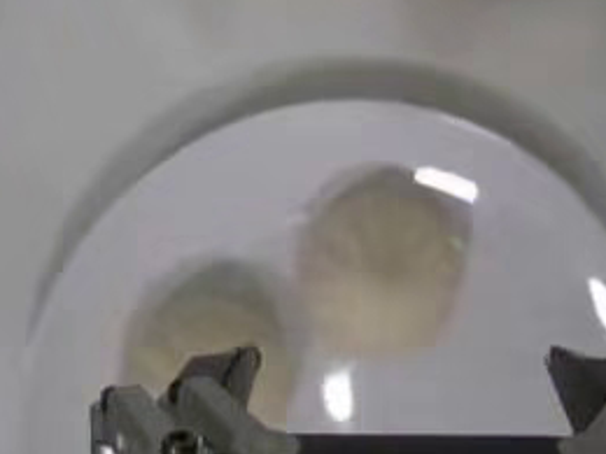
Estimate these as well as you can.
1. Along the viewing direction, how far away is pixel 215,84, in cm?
Estimated at 36.7 centimeters.
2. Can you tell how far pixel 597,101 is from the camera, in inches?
About 14.7 inches.
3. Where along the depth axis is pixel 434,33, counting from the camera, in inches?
The camera is 14.5 inches from pixel 434,33.
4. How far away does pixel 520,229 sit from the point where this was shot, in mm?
It's roughly 354 millimeters from the lens.
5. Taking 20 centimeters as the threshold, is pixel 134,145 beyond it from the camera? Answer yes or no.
Yes.
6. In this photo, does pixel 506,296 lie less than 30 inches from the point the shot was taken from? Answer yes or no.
Yes.
